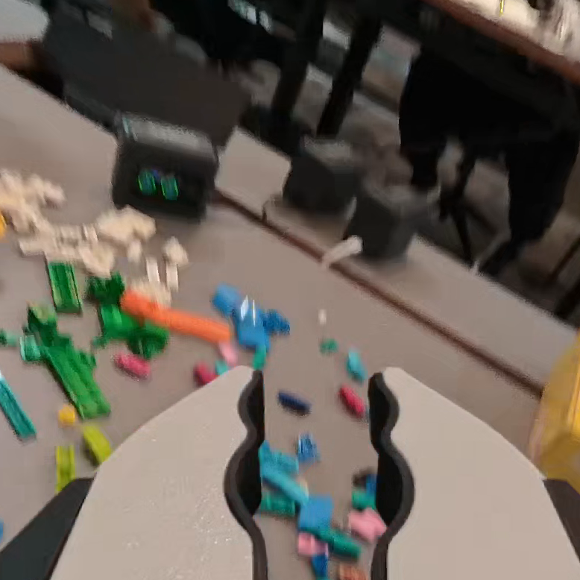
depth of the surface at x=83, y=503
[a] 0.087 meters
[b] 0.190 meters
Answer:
[a] 0.087 meters
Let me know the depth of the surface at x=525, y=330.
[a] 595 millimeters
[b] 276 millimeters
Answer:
[a] 595 millimeters
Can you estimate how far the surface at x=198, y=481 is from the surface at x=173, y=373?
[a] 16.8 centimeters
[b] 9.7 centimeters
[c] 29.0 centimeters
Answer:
[c] 29.0 centimeters
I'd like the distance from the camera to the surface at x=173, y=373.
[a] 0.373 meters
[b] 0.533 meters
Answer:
[a] 0.373 meters
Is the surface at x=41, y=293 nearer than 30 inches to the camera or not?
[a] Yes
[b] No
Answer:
[a] Yes
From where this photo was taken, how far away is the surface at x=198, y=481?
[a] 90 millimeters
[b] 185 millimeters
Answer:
[a] 90 millimeters
